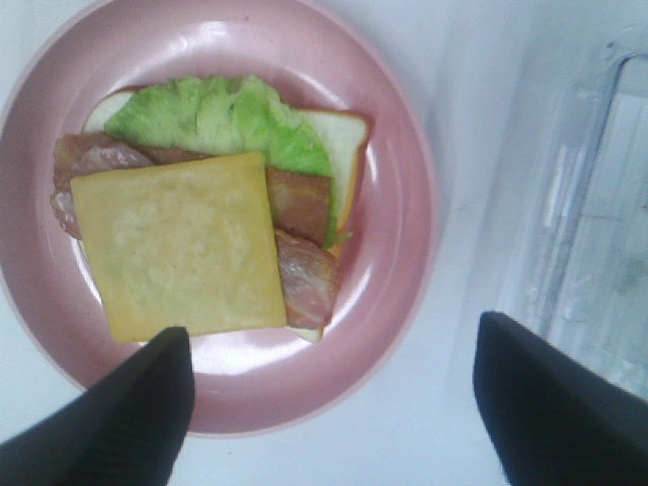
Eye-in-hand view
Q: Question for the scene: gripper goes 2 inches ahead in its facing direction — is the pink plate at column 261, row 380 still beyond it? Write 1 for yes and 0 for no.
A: 1
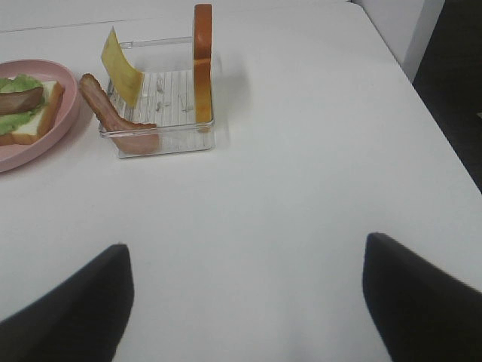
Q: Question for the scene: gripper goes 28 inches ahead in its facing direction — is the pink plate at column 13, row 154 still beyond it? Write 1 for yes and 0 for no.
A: 0
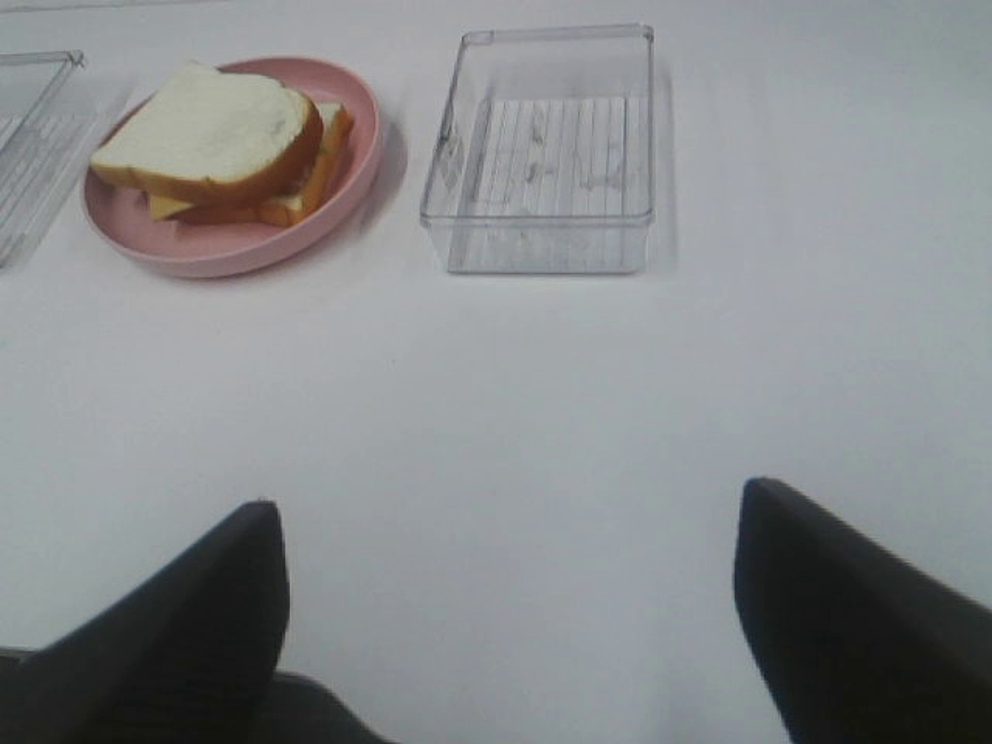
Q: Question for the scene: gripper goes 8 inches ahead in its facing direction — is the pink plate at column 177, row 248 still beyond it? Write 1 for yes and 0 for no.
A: 1
